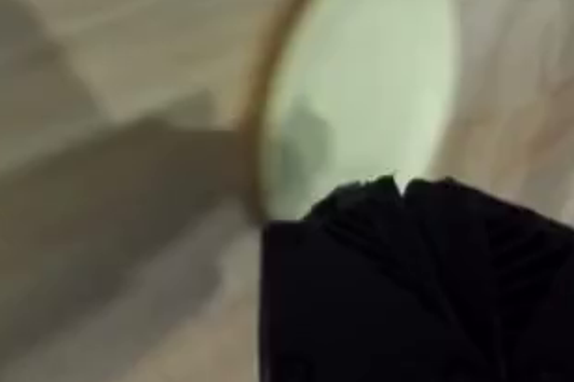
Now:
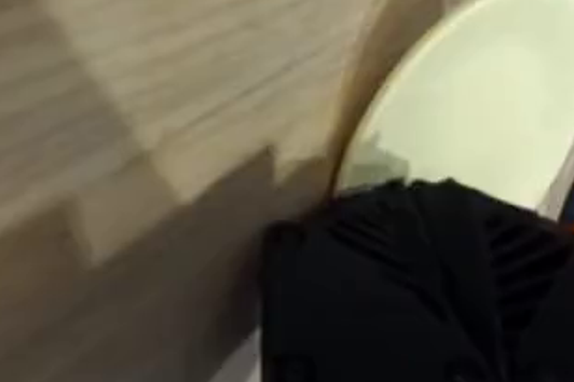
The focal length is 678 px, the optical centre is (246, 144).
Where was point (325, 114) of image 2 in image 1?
[255, 43]
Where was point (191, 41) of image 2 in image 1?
out of view
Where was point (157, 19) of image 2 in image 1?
out of view
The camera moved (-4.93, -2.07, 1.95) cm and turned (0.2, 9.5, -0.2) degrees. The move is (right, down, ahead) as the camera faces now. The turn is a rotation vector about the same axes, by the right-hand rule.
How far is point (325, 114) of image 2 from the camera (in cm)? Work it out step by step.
In image 1: (255, 43)
Lens distortion: small
With the camera's turn undone = (255, 43) rotated by (-0.2, -9.5, 0.2) degrees = (142, 44)
Parallax in x = 142 − 325 = -183 px
Pixels from centre = 142 − 246 = -104 px
Depth = (focal length × move right − pixels from centre × move ahead) / parallax = (678 × (-4.93) − (-104) × 1.95) / (-183) = (-3342.54 − (-202.8)) / (-183) = -3139.74 / (-183) = 17.2 cm
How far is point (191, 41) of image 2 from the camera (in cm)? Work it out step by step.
In image 1: out of view, so can't triangulate
Estimated depth ≈ 11.7 cm
